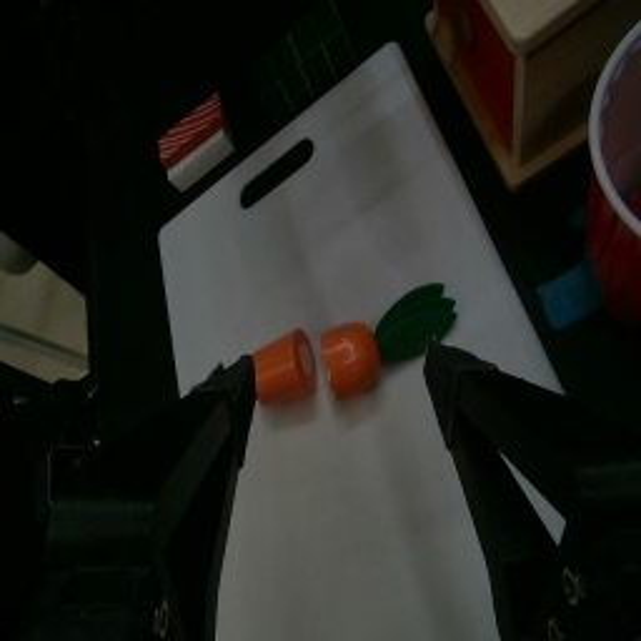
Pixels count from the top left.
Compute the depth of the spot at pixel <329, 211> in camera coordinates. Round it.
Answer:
The spot at pixel <329, 211> is at a depth of 34 cm.
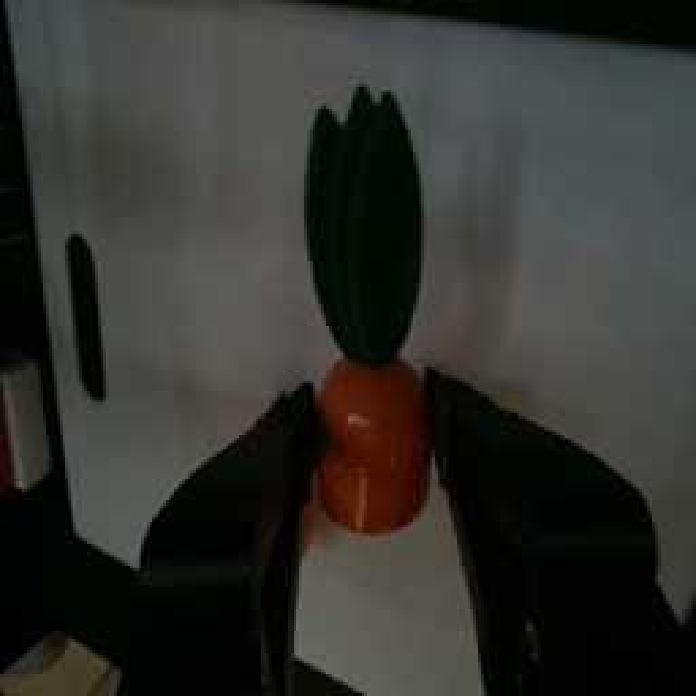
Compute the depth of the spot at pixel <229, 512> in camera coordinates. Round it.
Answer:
The spot at pixel <229, 512> is at a depth of 8 cm.
